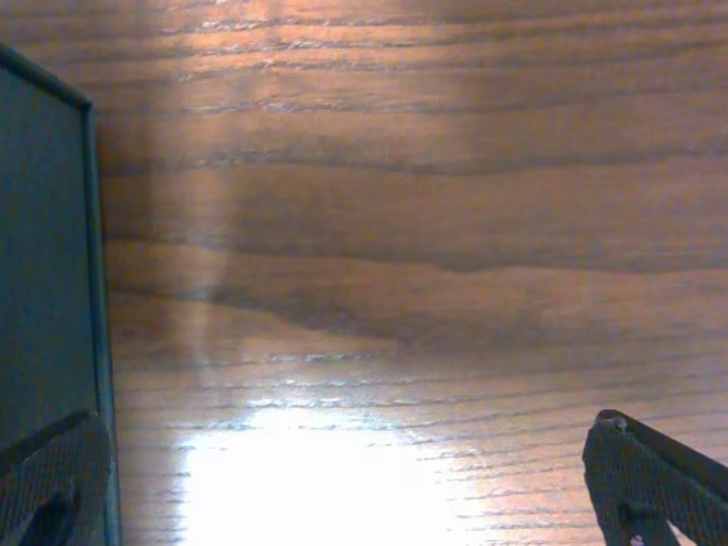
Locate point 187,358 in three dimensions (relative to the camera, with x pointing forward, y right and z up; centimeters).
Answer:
(13.4, -4.9, -2.4)

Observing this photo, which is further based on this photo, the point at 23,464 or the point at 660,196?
the point at 660,196

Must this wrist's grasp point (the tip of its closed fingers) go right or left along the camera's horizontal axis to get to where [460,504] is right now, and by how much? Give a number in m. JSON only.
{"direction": "right", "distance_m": 0.030}

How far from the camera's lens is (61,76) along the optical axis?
0.442 ft

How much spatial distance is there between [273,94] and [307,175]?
0.080ft

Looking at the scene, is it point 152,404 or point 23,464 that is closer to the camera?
point 23,464

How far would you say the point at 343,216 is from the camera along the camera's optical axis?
13.4 cm

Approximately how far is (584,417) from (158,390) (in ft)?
0.380

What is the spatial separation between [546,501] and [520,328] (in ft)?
0.153

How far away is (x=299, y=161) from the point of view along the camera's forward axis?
0.135 meters

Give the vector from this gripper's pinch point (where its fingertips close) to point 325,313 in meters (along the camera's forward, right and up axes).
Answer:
(0.039, -0.007, 0.023)

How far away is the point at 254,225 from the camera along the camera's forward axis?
0.441ft

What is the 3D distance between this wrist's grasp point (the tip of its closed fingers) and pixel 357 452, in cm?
4.1

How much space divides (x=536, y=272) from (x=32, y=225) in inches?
4.74

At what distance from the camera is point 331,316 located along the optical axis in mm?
134

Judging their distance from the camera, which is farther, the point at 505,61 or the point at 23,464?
the point at 505,61

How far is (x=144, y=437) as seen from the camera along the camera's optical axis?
0.439 ft

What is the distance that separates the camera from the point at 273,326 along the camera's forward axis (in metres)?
0.134

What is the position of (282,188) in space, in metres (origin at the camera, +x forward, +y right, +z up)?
(0.134, -0.022, 0.023)

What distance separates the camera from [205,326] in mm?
134

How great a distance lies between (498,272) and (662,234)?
0.147 ft

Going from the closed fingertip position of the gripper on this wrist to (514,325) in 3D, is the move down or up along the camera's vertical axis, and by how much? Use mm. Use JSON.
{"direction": "up", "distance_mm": 20}

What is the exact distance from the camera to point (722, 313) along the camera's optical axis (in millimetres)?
134

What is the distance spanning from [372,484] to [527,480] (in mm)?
41

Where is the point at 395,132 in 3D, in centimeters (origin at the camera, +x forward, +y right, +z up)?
(13.4, 0.8, 3.8)
